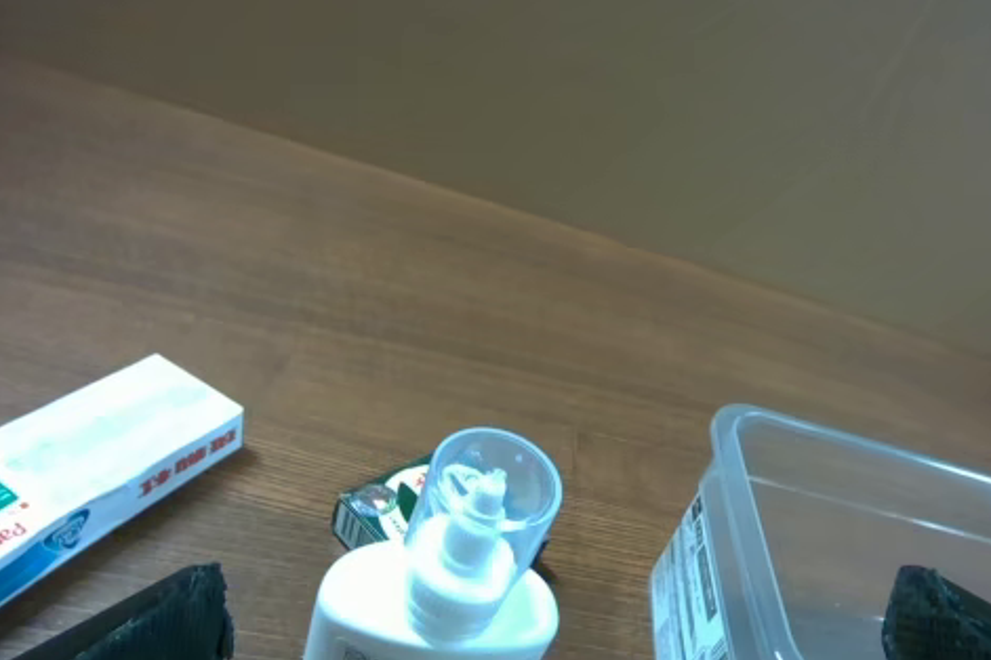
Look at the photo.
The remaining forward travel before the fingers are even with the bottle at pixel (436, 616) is 4.1 cm.
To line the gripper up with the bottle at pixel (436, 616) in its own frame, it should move 2.8 cm to the left and 4.7 cm down.
